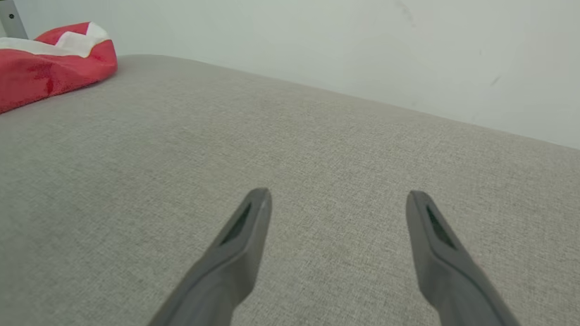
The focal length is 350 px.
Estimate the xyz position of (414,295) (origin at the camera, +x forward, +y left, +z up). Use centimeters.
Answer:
(17.5, -6.4, -6.9)

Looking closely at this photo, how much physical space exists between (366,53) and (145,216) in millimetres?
491

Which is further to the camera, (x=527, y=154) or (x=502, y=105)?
(x=502, y=105)

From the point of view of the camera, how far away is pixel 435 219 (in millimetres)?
88

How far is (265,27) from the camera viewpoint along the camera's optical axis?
0.712m

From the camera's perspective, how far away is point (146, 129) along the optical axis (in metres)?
0.336

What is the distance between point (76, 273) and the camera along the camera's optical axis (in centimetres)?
21.4

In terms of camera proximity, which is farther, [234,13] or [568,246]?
[234,13]

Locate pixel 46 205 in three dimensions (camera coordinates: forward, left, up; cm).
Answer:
(26.3, 16.7, -2.9)

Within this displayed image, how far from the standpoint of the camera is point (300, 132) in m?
0.310

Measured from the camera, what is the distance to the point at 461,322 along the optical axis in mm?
65

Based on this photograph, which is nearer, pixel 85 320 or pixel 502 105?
pixel 85 320

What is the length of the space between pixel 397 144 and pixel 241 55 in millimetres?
590

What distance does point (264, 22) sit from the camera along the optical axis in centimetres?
70.6

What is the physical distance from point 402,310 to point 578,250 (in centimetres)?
12.2

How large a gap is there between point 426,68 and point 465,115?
106 millimetres

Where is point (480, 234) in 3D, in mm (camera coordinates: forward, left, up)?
(202, -118, -45)

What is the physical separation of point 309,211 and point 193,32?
74.5 centimetres

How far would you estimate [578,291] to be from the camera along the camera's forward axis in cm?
16.8

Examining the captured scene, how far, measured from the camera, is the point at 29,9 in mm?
1137

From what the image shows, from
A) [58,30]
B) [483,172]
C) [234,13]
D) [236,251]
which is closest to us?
[236,251]

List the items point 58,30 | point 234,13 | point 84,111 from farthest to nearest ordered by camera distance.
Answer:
1. point 234,13
2. point 58,30
3. point 84,111

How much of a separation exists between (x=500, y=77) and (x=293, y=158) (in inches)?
16.05
